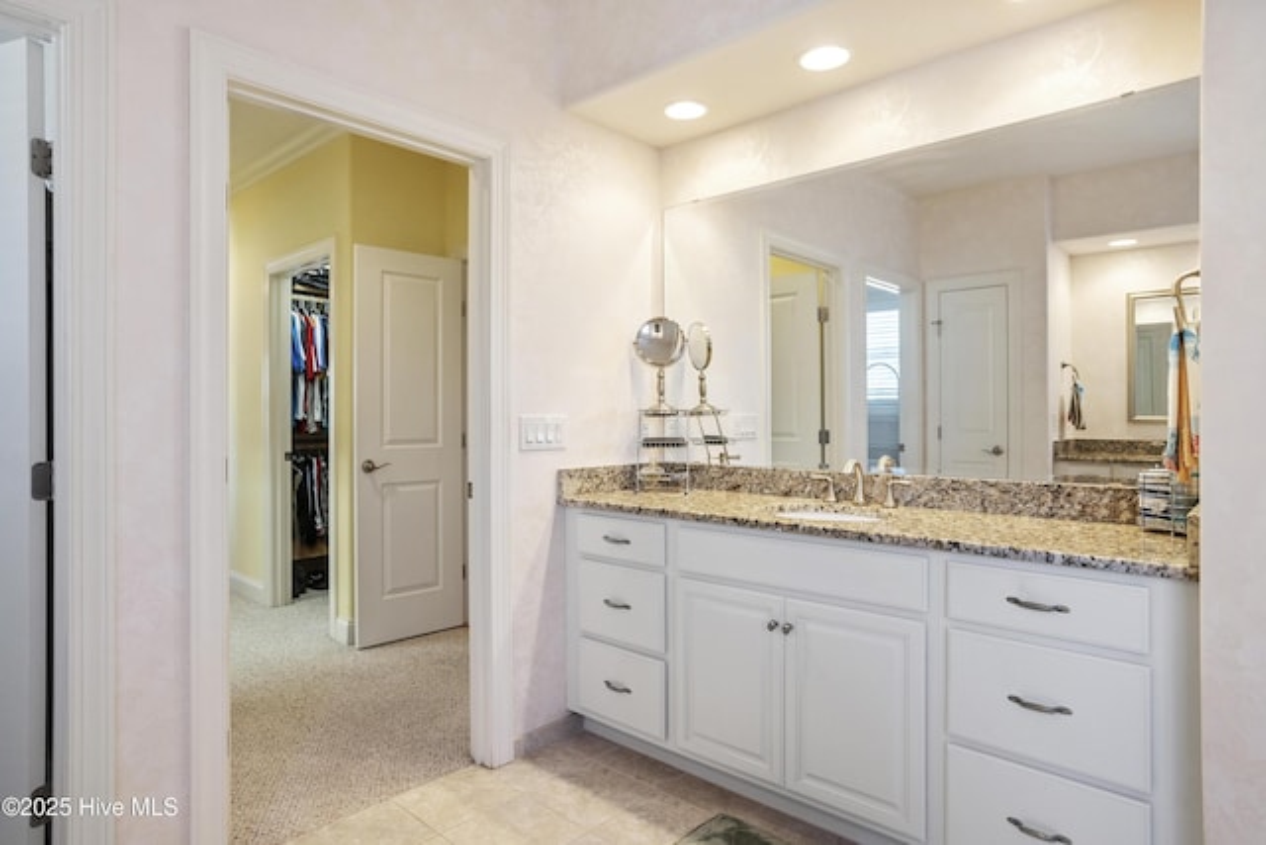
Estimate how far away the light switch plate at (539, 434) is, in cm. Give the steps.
Opposite edges: (519, 432), (565, 432)
True size ≈ 16.5 cm
Size in the image = 565 − 519 = 46 px
Focal length ≈ 740 px
Distance from the camera = focal length × true size / size in the image = 740 × 16.5 / 46 = 265.4 cm
